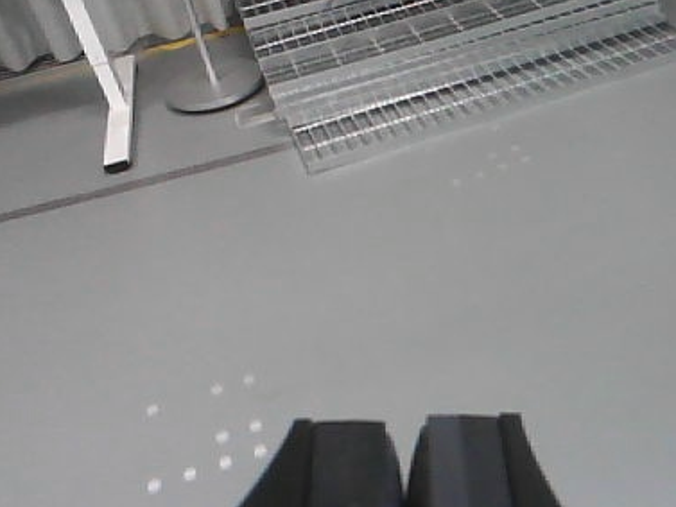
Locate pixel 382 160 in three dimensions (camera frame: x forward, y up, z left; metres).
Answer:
(1.924, 0.204, -0.098)

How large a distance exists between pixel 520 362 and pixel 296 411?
34.9cm

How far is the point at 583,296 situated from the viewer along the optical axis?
1433mm

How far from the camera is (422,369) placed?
138.2cm

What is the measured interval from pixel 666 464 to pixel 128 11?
211.5 centimetres

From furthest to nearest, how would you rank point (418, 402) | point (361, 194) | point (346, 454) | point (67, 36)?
point (67, 36), point (361, 194), point (418, 402), point (346, 454)

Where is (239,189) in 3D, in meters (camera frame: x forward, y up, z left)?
(1.953, 0.141, 0.214)

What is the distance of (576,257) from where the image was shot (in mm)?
1519

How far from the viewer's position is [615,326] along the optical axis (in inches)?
53.65

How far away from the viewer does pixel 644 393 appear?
1242mm

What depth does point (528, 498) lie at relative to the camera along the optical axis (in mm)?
126

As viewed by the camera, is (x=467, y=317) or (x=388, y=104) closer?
(x=467, y=317)

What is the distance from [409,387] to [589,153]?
27.84 inches

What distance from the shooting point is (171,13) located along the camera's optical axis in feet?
8.77

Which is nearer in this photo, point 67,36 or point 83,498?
point 83,498

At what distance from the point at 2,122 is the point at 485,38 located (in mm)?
1351

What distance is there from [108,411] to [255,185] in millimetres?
657

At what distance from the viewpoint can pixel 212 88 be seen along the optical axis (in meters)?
2.35

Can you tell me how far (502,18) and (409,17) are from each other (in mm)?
223

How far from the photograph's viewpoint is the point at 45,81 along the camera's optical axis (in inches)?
106.14

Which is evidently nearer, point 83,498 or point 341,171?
point 83,498

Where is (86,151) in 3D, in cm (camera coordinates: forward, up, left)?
(226.3, 25.5, 62.1)

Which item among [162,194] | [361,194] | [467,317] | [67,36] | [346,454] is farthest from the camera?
[67,36]
